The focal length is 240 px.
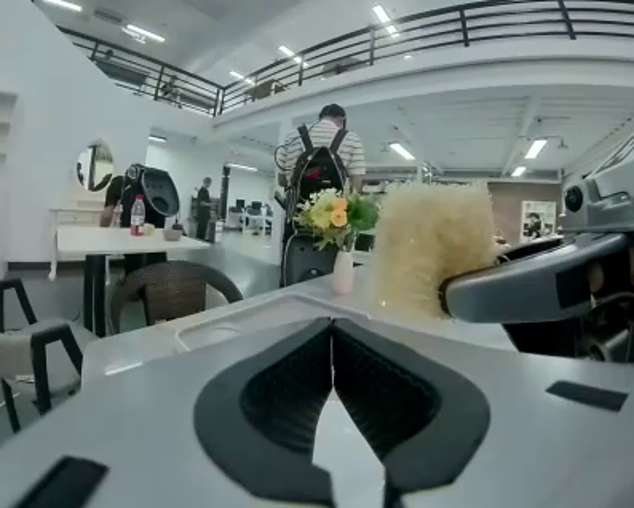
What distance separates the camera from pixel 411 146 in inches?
163.75

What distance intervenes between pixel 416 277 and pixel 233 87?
5.818 metres

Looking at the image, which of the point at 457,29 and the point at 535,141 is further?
the point at 535,141

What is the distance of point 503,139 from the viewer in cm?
337.0

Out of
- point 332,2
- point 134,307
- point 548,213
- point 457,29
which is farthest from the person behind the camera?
point 548,213

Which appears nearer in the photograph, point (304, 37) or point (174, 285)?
point (174, 285)

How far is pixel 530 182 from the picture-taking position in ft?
14.075

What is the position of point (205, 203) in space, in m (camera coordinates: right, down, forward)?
(-2.560, -1.074, 5.172)

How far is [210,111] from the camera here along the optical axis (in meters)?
4.531

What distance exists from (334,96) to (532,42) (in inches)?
100.43

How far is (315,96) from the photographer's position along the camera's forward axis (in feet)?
9.985

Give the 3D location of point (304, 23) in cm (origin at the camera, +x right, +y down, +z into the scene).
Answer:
(-28.8, -405.4, 308.7)

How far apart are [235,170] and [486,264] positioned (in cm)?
591.4

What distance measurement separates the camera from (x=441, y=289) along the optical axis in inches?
5.07

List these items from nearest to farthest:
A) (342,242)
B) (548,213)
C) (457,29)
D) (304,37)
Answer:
(342,242) < (457,29) < (304,37) < (548,213)

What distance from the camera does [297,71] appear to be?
3308mm

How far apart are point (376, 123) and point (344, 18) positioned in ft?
6.422

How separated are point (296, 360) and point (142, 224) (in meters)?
1.275

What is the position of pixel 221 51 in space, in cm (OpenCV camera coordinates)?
(-220.2, -429.5, 394.5)

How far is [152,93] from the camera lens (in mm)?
3474

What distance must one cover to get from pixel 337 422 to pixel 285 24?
5.309 meters

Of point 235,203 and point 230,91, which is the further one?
point 235,203

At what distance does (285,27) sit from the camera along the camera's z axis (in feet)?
10.661
